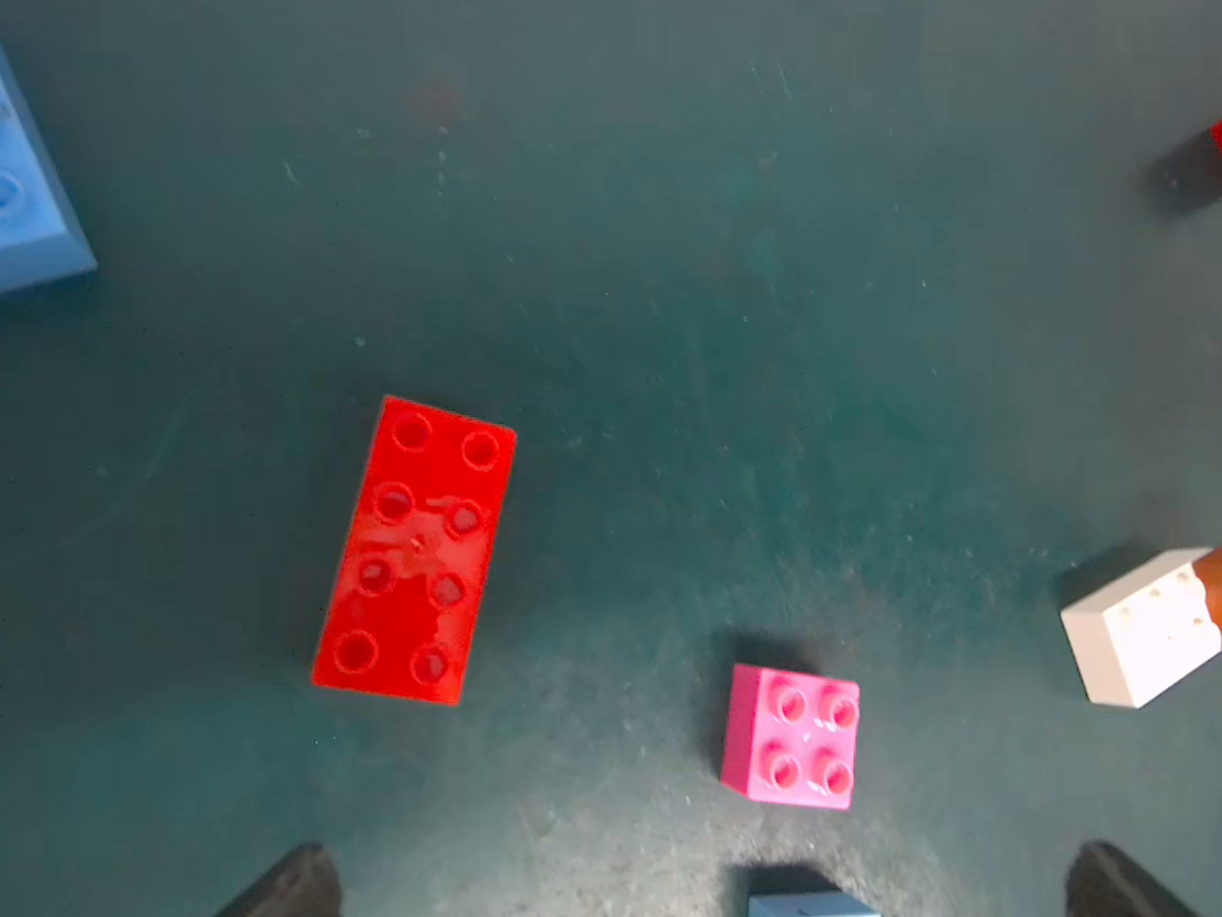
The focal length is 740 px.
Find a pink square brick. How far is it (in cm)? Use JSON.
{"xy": [795, 713], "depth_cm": 19.3}
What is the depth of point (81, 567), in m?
0.159
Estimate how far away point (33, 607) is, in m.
0.155
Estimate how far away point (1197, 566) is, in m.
0.258
